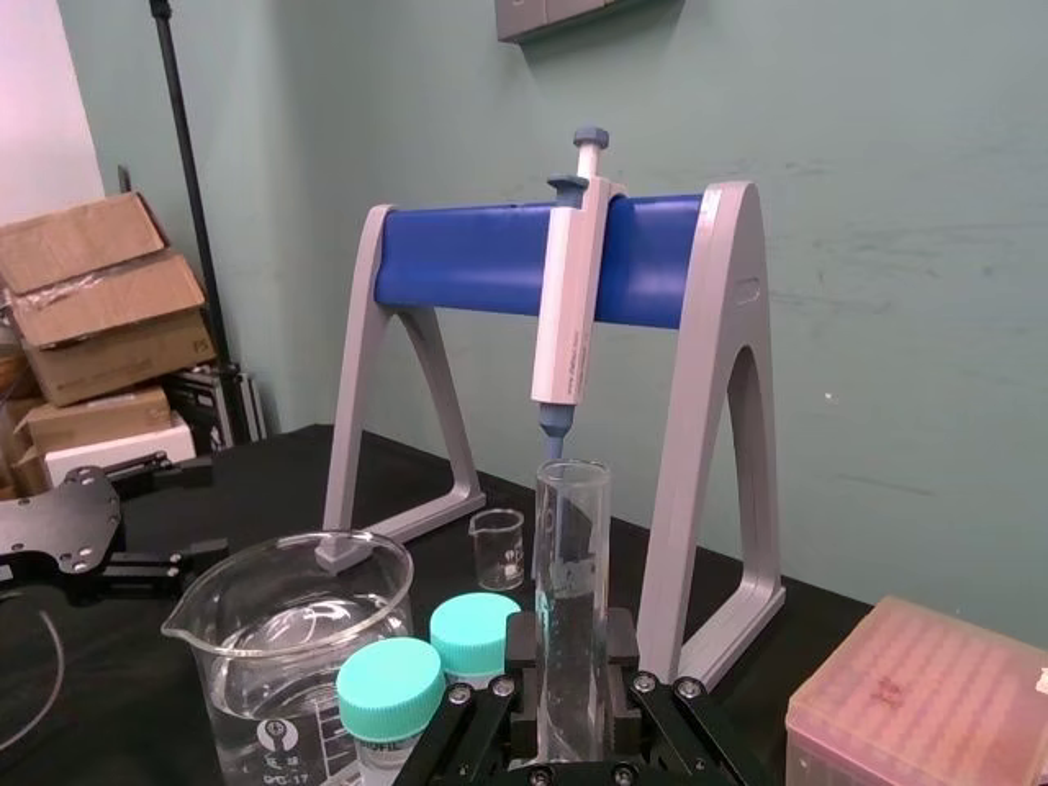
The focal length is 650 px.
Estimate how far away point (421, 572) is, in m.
0.50
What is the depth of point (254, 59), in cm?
134.0
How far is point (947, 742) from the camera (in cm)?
25.9
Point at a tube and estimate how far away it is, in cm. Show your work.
Location: (573, 495)
Edges: (537, 610), (606, 610)
Size in the image = 606 - 537 = 69 px
True size ≈ 1.6 cm
Depth = focal length * true size / size in the image = 650 * 1.6 / 69 = 15.1 cm
